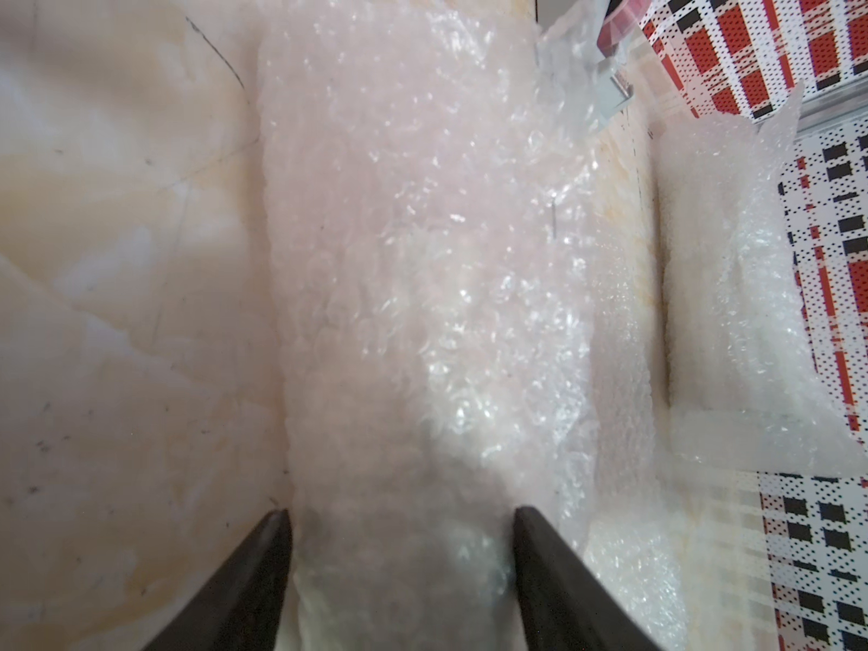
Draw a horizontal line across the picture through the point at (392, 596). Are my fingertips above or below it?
above
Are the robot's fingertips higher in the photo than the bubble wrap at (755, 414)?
no
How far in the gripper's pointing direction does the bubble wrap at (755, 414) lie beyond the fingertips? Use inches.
5.8
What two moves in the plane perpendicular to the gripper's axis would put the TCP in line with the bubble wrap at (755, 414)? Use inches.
right 10.4, down 3.6
